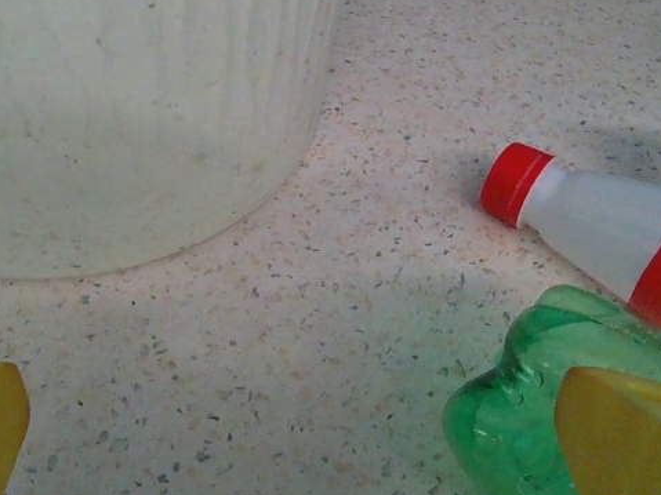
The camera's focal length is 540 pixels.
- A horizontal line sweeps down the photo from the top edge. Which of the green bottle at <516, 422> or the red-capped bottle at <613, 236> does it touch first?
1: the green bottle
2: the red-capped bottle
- 2
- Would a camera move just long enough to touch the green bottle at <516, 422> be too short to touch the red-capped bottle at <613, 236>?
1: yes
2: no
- 1
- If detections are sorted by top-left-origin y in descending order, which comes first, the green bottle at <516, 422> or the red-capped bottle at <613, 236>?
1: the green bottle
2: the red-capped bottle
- 1
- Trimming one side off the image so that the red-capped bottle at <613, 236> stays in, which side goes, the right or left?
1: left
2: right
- 1
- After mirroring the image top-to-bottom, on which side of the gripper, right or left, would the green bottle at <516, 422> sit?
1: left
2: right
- 2
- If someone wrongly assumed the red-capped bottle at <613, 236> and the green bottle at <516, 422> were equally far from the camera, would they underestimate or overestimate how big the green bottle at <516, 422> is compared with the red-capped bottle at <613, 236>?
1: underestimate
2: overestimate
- 2
